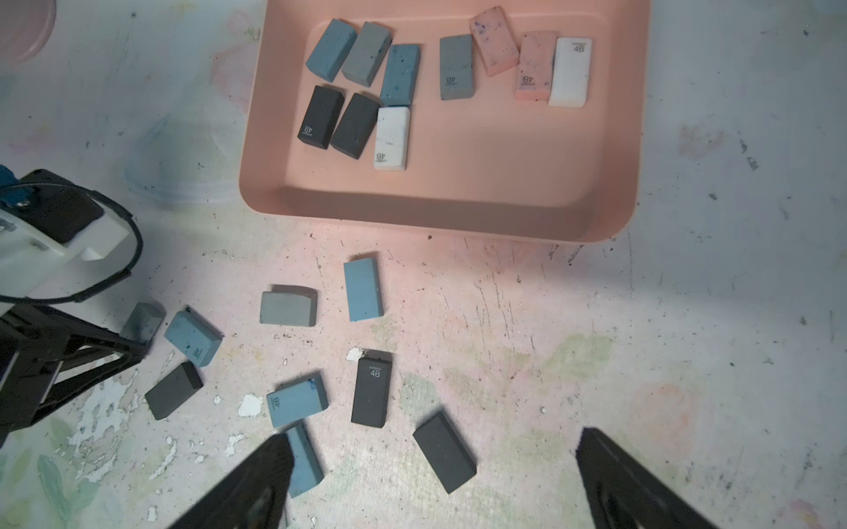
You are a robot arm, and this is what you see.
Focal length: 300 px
Q: How long is the grey eraser at pixel column 372, row 42, measured along its longest visible side (inches)? Digits only.
A: 2.0
Q: Width across the white eraser at pixel column 569, row 92, please. Report lengths in inches. Digits only.
A: 1.0
Q: Tell me if the grey eraser at pixel column 372, row 42 would slide into a 1.5 inches opening without touching the sides.
A: Yes.
